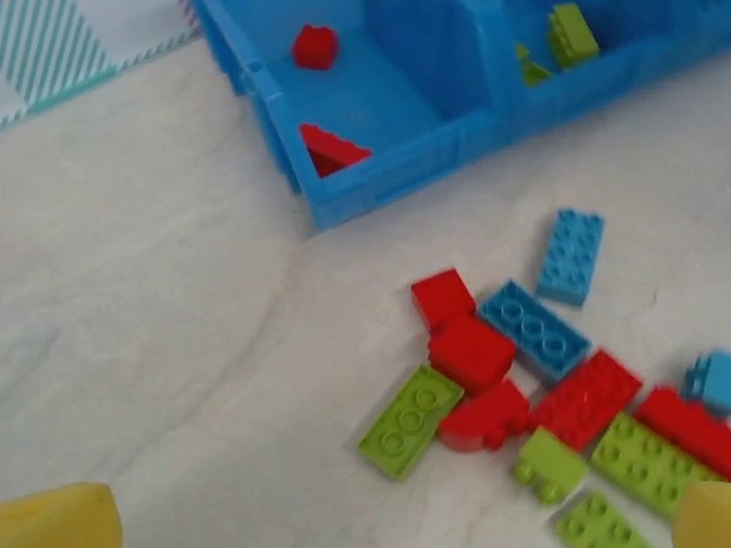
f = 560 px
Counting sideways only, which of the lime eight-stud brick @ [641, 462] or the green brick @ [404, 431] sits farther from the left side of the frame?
the lime eight-stud brick

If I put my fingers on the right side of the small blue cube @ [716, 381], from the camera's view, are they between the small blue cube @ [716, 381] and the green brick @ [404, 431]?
no

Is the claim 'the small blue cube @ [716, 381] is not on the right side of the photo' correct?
no

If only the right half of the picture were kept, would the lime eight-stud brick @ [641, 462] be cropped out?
no

